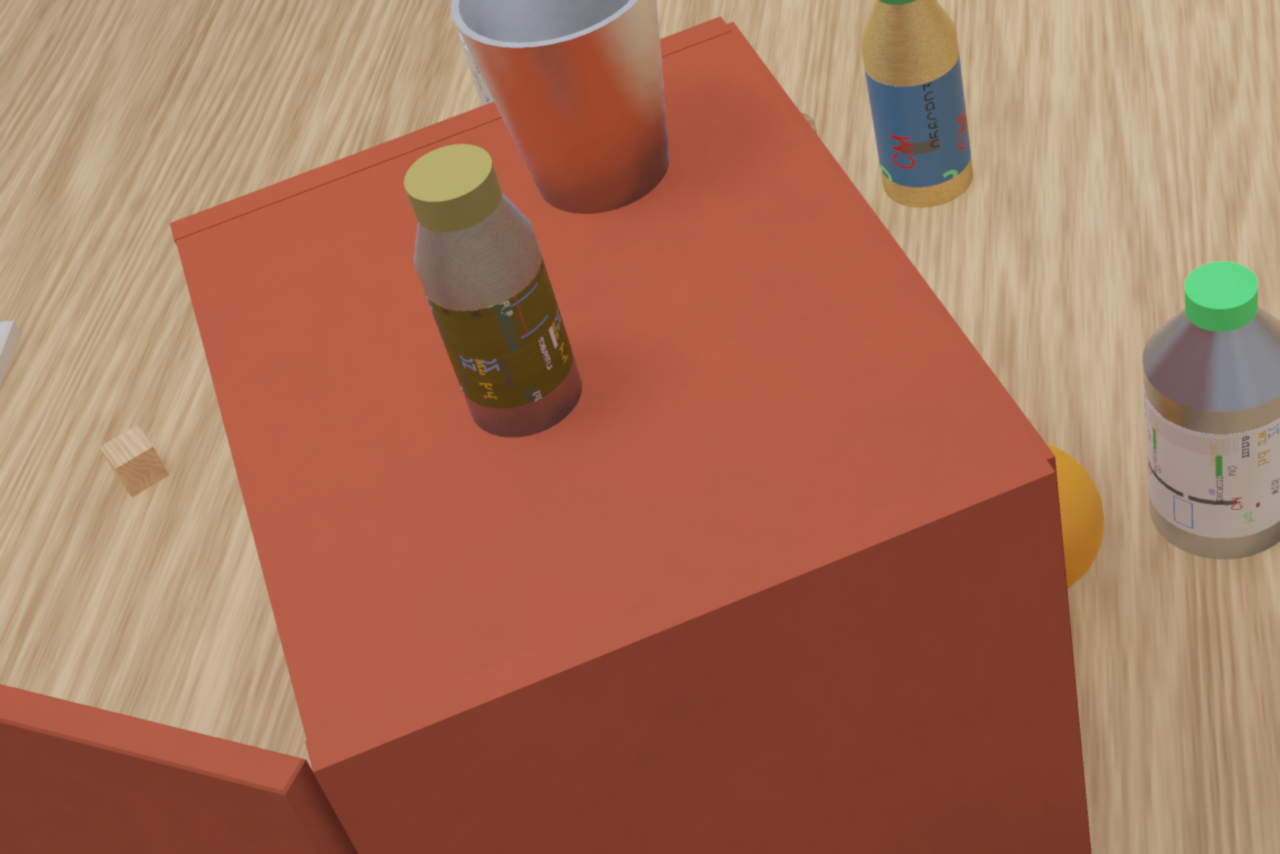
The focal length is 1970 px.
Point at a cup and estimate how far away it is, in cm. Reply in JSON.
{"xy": [576, 93], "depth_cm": 74.0}
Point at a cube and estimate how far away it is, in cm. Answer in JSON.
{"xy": [134, 461], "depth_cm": 108.2}
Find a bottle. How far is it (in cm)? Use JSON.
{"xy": [490, 295], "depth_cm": 66.1}
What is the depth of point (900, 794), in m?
0.73
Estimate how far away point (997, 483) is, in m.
0.64
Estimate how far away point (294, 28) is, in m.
1.41
